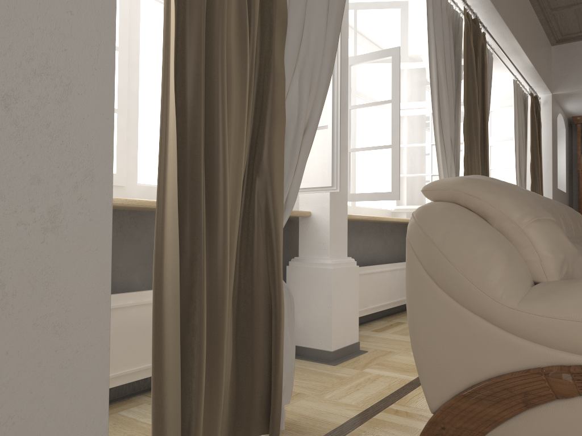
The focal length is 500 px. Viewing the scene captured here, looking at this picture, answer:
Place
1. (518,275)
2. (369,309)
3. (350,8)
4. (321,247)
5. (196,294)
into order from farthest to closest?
(369,309) → (350,8) → (321,247) → (518,275) → (196,294)

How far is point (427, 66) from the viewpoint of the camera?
450 cm

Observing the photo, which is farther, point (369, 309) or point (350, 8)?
point (369, 309)

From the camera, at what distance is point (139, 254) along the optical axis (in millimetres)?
2144

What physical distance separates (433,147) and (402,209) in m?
0.64

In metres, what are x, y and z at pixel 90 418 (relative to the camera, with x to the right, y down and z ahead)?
(-0.38, 0.38, 0.95)

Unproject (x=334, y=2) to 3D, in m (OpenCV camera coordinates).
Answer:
(0.18, -0.89, 2.08)

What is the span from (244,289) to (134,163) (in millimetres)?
978

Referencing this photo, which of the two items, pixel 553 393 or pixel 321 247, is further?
pixel 321 247

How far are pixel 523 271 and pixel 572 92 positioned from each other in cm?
513

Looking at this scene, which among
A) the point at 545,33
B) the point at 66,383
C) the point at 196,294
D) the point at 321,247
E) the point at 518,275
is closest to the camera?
the point at 66,383

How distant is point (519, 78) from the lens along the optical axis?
17.1 feet

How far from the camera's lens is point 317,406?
197cm

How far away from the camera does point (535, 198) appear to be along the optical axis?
1.86 metres

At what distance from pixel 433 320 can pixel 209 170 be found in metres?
0.85

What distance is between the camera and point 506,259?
60.1 inches

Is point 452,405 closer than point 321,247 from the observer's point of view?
Yes

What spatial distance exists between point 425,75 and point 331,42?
3.24m

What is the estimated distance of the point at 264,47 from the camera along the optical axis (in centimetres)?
166

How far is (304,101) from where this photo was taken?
1.86m

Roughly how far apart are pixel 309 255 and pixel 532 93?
393 centimetres

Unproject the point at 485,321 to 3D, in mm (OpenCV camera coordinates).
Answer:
(585, 311, 1520)

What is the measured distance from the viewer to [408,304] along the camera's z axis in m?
1.67
